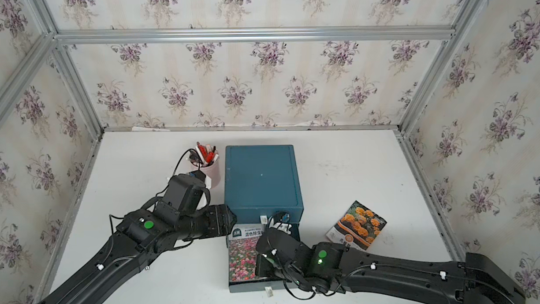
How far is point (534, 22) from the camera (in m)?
0.747
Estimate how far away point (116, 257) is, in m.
0.480
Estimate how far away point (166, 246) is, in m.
0.546
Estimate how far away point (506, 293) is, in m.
0.447
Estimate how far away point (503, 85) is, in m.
0.834
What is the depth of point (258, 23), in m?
0.968
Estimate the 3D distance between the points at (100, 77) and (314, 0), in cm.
72.0
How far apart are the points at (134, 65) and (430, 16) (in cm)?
92.4
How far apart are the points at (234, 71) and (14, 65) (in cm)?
62.0
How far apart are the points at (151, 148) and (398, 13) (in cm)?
93.0
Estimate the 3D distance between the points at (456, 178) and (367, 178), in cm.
25.9
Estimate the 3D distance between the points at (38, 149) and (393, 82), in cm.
115.9
